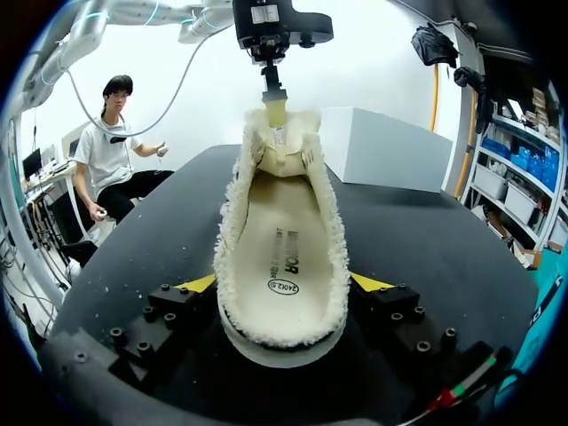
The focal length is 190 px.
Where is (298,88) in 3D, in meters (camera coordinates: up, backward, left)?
(0.875, -1.119, -0.096)

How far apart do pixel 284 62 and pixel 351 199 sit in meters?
1.275

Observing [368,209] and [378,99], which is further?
[378,99]

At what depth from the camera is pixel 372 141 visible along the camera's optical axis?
296mm

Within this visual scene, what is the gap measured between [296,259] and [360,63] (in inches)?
59.29

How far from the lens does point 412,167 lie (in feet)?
1.053

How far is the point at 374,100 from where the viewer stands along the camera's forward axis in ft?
3.628

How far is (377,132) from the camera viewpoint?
0.941ft

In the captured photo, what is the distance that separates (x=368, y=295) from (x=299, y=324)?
3.5cm

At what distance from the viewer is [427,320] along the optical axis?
51mm

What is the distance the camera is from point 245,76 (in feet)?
3.354

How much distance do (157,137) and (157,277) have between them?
153.6cm

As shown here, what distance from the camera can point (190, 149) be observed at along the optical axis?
1.257 m

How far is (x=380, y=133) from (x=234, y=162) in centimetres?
31.5

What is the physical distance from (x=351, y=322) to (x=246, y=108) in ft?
4.408

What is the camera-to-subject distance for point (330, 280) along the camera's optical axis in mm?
94

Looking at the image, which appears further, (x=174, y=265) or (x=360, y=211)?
(x=360, y=211)

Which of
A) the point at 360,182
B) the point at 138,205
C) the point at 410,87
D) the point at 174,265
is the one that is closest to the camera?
the point at 174,265

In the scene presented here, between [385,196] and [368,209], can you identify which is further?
[385,196]

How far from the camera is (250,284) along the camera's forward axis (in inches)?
3.60

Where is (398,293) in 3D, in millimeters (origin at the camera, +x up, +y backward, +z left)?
(-38, -68, -52)

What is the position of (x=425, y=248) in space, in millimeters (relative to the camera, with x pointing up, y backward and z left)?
(-44, -170, -164)

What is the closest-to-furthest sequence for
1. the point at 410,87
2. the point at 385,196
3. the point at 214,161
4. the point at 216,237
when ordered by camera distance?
the point at 216,237, the point at 385,196, the point at 214,161, the point at 410,87
